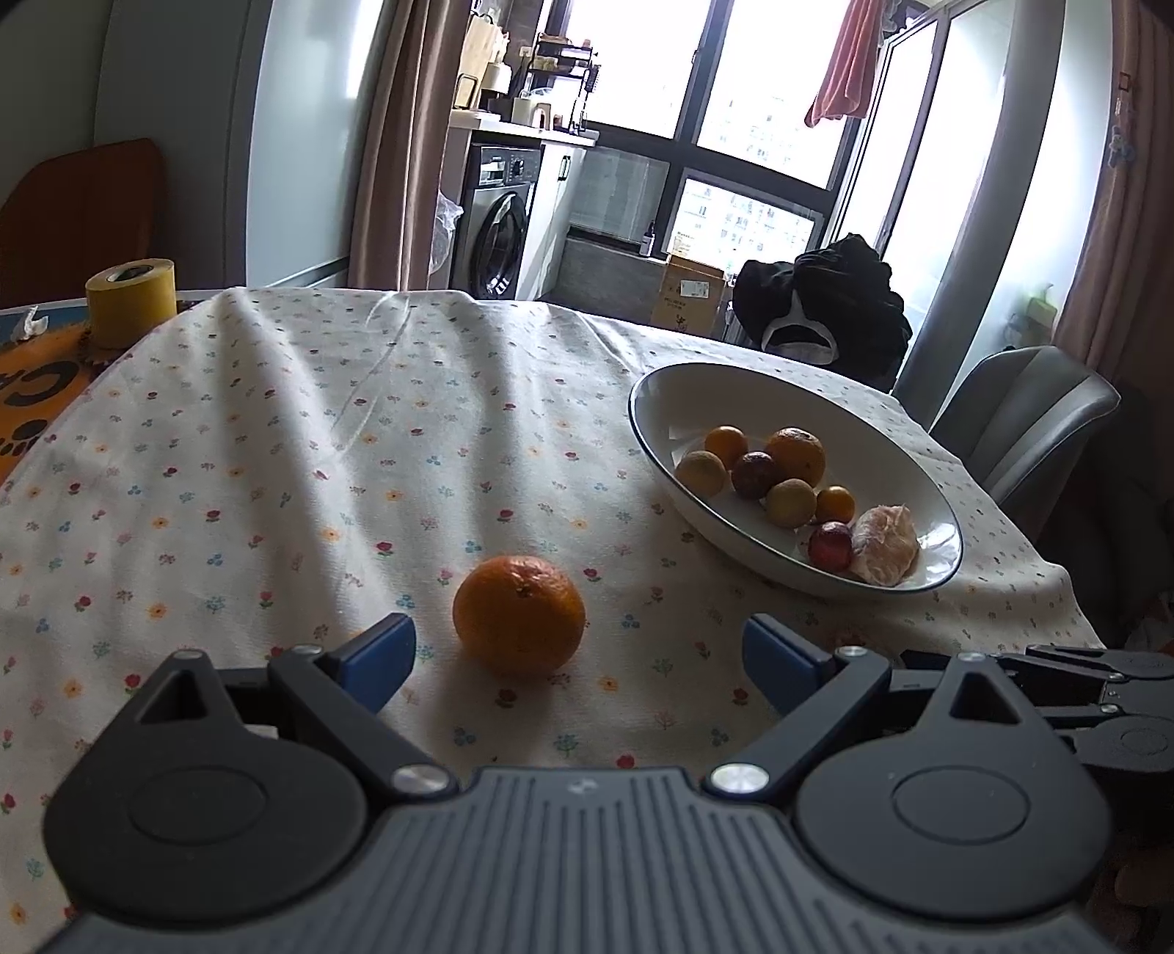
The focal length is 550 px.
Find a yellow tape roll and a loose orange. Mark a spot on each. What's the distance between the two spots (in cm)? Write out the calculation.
Yellow tape roll: at (133, 301), depth ≈ 28.4 cm
Loose orange: at (519, 613), depth ≈ 16.5 cm
Gap across the image ≈ 35.8 cm
Depth gap = 28.4 - 16.5 = 11.9 cm
Distance = √(gap across the image² + depth gap²) = √(35.8² + 11.9²) = 37.7 cm
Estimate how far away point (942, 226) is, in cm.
121.9
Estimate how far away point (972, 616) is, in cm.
26.0
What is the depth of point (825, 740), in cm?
6.6
